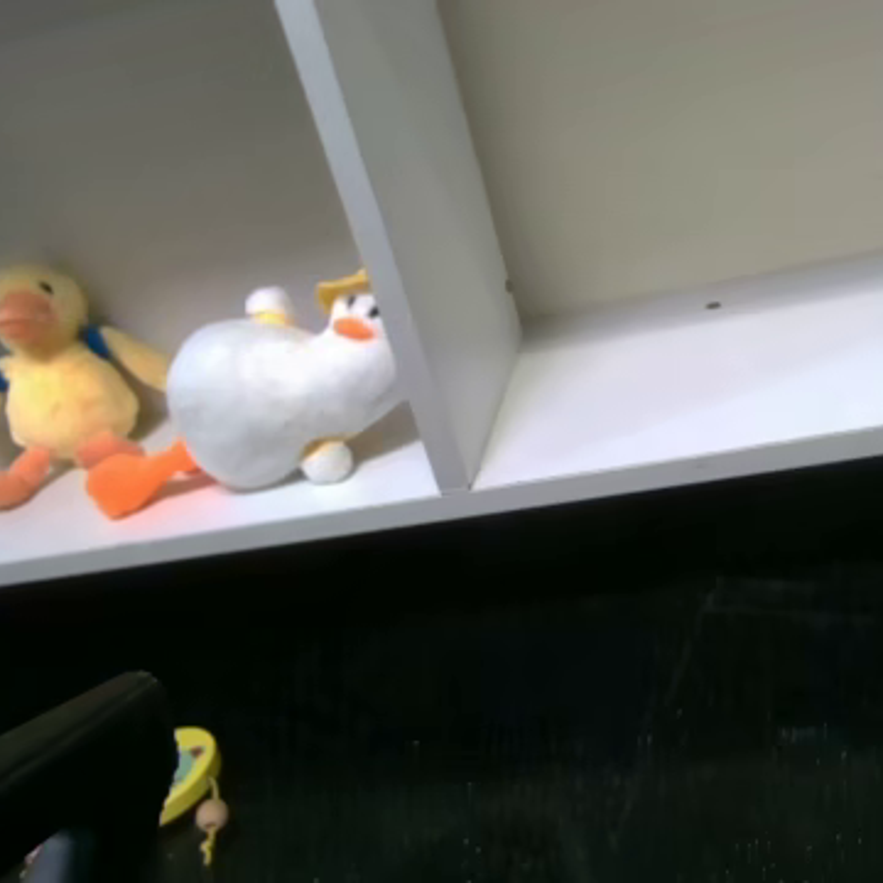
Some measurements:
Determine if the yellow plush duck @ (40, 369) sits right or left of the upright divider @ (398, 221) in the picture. left
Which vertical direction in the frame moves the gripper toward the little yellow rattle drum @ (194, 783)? down
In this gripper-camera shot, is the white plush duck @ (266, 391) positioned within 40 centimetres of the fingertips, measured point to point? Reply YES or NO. YES
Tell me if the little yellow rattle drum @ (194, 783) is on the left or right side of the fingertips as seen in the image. left
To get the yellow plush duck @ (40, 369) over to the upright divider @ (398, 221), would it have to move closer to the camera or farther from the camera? closer
